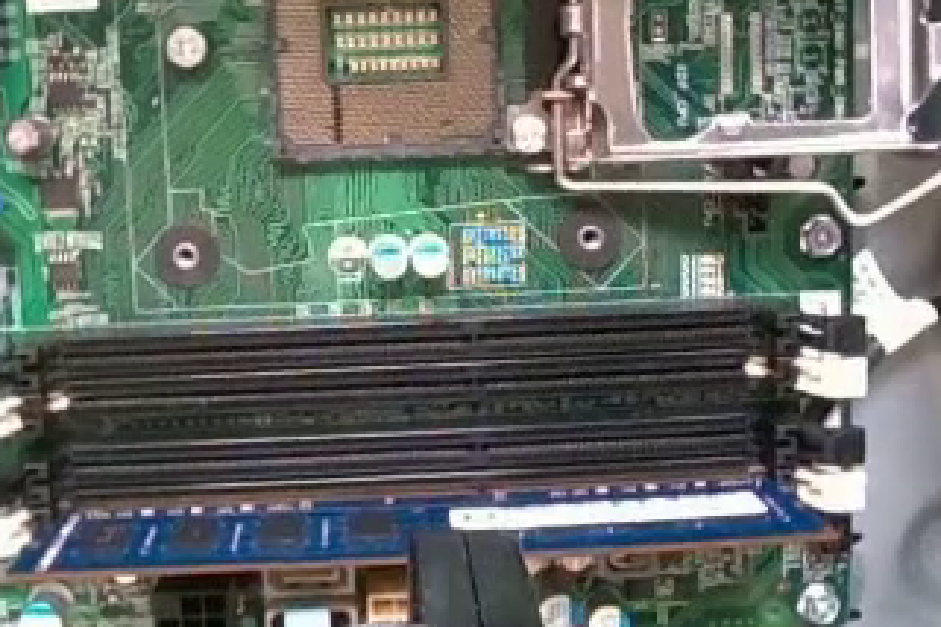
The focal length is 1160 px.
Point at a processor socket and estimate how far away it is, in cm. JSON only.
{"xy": [379, 39], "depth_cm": 21.0}
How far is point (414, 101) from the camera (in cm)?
21.1
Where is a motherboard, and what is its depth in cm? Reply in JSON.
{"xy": [203, 177], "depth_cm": 21.3}
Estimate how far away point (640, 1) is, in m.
0.211
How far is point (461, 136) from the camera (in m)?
0.212
